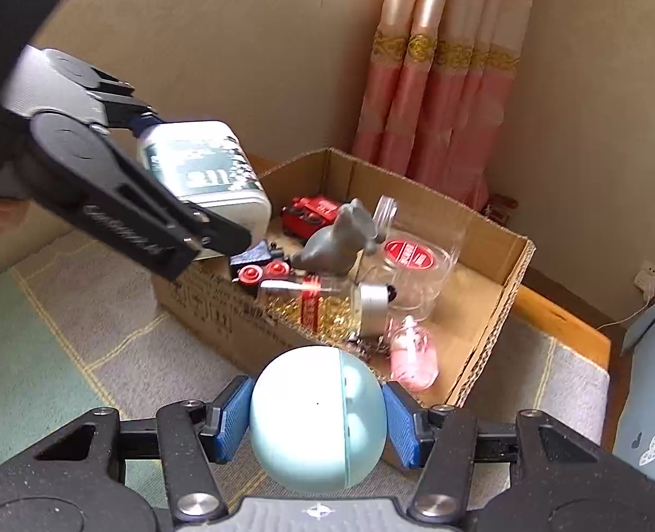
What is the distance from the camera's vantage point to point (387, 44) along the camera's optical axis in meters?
0.62

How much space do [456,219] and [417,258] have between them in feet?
0.31

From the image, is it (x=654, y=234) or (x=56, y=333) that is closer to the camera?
(x=56, y=333)

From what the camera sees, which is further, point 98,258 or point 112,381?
point 98,258

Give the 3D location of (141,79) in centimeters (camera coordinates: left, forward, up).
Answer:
(21.0, 39.1, 21.8)

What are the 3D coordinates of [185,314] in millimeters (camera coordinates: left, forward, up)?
(112, 303, -37)

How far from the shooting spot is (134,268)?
35.3 centimetres

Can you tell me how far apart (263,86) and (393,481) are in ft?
1.77

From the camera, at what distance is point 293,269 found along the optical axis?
330mm

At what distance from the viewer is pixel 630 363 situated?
89.4 cm

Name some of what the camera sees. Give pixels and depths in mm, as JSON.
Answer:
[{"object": "grey blanket", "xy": [60, 302], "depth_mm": 311}, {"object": "ball", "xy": [318, 419], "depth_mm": 114}, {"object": "red toy car", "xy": [309, 212], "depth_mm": 395}, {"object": "box", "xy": [488, 334], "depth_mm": 254}, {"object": "tub", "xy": [207, 172], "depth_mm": 205}, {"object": "red lid", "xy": [407, 253], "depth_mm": 340}]

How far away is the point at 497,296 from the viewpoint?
1.271ft

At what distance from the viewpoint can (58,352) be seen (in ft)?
0.89

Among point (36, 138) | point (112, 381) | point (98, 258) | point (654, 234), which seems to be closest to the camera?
point (36, 138)

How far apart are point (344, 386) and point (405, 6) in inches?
26.08

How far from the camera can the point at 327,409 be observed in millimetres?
116

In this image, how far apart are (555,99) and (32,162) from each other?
1316 millimetres

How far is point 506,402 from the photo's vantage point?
300 millimetres
